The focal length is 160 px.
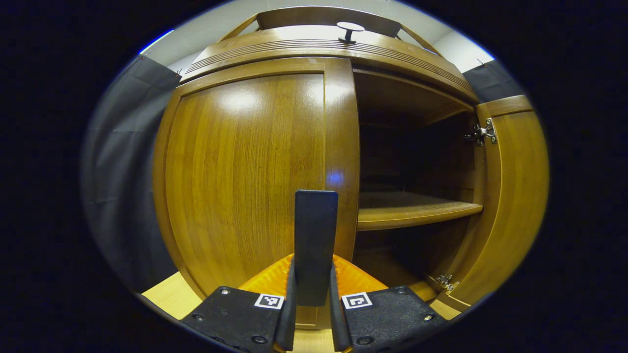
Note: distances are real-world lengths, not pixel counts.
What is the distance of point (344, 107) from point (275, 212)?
0.13m

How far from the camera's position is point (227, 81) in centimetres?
13.2

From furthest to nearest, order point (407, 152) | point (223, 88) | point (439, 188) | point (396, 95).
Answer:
point (407, 152)
point (439, 188)
point (396, 95)
point (223, 88)

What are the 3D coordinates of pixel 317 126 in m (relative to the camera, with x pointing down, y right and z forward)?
(-0.057, 0.004, 0.141)

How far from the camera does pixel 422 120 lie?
30.1cm

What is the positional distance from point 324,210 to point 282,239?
0.248ft

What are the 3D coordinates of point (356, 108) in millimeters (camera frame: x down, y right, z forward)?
(-78, 42, 135)

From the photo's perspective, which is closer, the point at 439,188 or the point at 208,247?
the point at 208,247

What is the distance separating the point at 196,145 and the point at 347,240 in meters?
0.20

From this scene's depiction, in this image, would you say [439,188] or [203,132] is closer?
[203,132]

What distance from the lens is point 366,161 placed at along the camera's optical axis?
468 mm

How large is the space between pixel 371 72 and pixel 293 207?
0.684ft

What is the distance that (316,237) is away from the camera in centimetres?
9.8

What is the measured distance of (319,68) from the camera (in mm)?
133

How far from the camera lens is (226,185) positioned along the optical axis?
0.14 meters

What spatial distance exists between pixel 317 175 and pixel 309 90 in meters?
0.10

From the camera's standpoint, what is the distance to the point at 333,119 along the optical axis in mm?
136

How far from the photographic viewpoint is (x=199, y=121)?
13.5cm

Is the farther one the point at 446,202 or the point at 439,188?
the point at 439,188

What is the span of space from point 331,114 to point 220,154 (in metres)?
0.12

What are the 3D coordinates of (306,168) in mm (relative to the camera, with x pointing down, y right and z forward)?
(-10, -6, 142)

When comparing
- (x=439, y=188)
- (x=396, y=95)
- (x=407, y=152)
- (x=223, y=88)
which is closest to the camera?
(x=223, y=88)

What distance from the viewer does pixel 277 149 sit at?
0.14m
